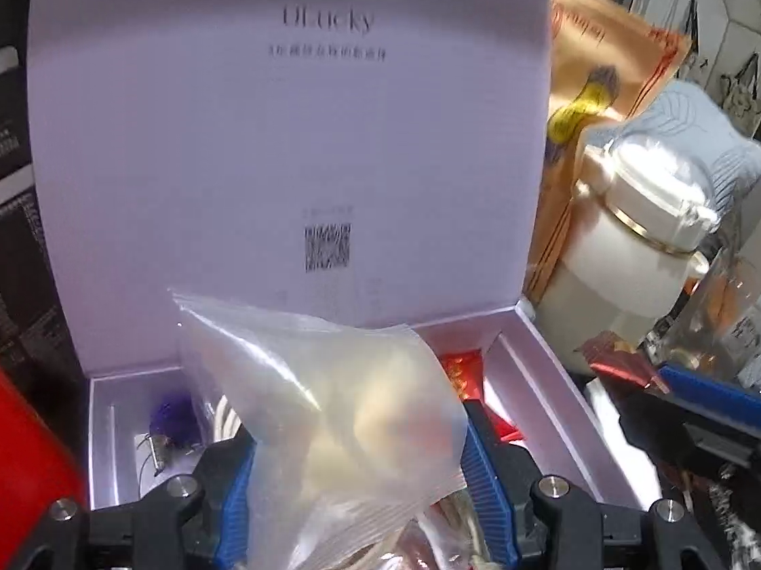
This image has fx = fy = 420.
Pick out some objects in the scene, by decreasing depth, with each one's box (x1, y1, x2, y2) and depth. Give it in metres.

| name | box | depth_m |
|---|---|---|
| red snack packet | [438, 350, 524, 442] | 0.212 |
| white thermos jug | [535, 133, 719, 373] | 0.182 |
| red snack packet | [580, 331, 669, 393] | 0.110 |

